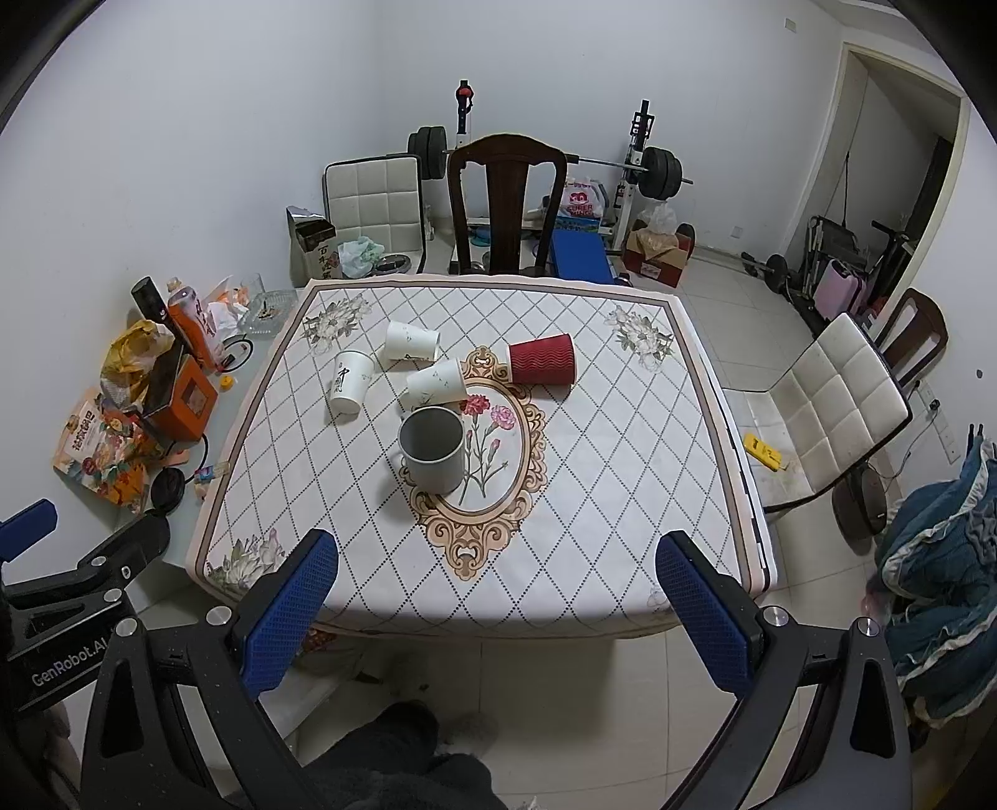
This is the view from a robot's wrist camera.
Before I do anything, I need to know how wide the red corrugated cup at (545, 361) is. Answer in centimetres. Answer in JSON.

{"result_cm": 10.0}

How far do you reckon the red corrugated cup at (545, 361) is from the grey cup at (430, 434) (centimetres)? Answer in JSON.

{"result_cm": 21.7}

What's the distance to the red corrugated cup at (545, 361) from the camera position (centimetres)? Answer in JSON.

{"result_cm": 59.2}

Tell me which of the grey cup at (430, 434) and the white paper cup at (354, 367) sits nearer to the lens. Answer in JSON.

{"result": "grey cup"}

